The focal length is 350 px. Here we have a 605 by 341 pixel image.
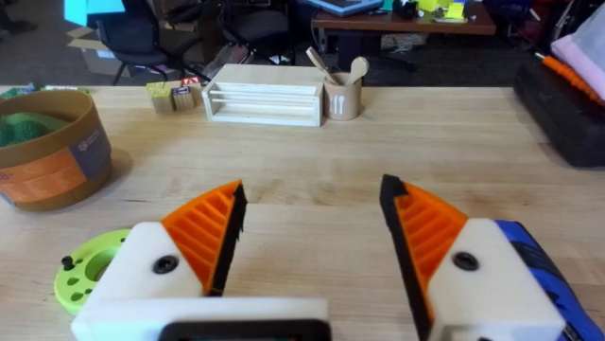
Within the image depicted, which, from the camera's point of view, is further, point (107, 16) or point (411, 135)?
point (107, 16)

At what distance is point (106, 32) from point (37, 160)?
6.525 ft

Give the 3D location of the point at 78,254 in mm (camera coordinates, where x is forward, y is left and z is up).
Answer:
(340, 224, -87)

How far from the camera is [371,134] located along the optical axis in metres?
0.53

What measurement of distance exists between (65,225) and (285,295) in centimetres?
27.3

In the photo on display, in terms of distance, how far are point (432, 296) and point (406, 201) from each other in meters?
0.06

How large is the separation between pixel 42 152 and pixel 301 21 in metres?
2.95

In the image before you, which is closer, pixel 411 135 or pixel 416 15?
pixel 411 135

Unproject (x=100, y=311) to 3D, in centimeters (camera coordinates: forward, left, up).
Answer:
(9.9, 5.9, -4.2)

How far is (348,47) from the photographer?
1.48 metres

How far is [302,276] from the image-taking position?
1.114 ft

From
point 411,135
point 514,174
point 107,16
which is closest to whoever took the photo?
point 514,174

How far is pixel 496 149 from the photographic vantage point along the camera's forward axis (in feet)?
1.63

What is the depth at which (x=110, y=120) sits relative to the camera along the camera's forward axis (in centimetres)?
58.7

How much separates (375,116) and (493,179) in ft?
0.67

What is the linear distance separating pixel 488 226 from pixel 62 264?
14.05 inches

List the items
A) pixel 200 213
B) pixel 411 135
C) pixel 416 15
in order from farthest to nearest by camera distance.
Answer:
pixel 416 15, pixel 411 135, pixel 200 213

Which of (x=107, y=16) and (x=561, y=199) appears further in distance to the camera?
(x=107, y=16)

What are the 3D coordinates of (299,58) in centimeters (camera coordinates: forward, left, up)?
(300.1, 6.5, 93.2)

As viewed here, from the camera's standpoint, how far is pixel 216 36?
2937 millimetres

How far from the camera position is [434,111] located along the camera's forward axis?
581mm

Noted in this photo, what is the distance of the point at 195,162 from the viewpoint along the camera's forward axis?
0.49 metres

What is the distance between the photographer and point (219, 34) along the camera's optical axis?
297.1 cm
